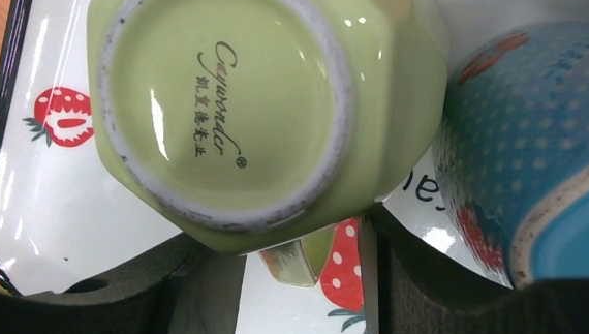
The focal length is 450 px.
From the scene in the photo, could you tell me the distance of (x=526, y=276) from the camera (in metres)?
0.080

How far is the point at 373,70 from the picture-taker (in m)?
0.072

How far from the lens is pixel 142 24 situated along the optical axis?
0.255 ft

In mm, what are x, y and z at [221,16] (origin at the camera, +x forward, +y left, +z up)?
(76, 12, 26)

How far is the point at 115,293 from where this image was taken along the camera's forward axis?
70 mm

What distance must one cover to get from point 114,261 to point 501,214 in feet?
0.702

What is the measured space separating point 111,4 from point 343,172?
1.97 inches

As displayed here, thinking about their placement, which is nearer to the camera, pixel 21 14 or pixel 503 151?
pixel 503 151

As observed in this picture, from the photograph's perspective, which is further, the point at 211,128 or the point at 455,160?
the point at 455,160

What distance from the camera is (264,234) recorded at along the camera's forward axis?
0.086 metres

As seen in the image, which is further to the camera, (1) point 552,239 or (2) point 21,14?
(2) point 21,14

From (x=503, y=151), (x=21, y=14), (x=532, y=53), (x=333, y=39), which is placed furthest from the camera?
(x=21, y=14)

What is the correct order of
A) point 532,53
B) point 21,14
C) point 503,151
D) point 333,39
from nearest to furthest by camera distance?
point 333,39 → point 503,151 → point 532,53 → point 21,14

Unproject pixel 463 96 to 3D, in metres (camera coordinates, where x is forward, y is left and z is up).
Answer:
(0.131, -0.051, 0.021)

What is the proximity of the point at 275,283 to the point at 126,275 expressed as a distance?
146 millimetres

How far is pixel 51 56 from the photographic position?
0.698 feet

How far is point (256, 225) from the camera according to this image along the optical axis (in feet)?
0.271

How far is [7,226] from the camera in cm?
25.0

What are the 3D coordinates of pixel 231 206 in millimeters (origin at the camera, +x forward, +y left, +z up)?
(84, 11, -7)

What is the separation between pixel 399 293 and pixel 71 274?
23.6 centimetres

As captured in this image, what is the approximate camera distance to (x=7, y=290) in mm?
252

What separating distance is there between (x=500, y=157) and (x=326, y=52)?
1.87 inches

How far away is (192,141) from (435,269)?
0.051m
